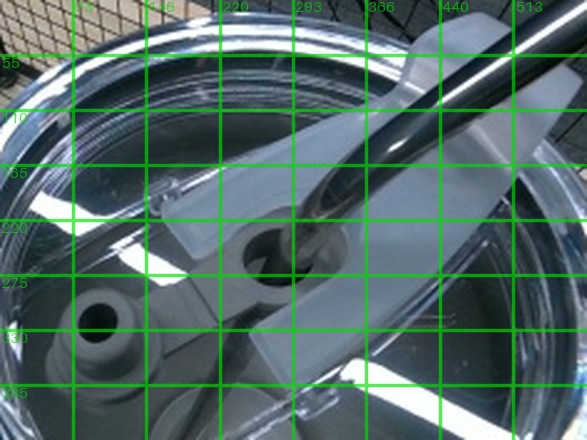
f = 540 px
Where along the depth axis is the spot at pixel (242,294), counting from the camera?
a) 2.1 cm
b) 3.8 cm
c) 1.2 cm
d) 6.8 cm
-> d) 6.8 cm
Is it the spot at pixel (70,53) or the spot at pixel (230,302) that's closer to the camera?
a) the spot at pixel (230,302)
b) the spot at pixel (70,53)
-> a) the spot at pixel (230,302)
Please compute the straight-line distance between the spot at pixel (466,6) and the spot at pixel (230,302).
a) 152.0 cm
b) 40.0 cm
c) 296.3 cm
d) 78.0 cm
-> a) 152.0 cm
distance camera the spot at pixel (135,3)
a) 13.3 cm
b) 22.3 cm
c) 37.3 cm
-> c) 37.3 cm
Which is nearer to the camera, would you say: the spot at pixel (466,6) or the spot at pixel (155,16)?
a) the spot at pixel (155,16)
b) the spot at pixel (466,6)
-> a) the spot at pixel (155,16)
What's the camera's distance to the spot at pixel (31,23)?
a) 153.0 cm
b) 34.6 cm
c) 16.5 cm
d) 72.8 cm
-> b) 34.6 cm
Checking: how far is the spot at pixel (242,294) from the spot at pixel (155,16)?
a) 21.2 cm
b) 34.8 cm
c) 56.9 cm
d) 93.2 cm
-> b) 34.8 cm
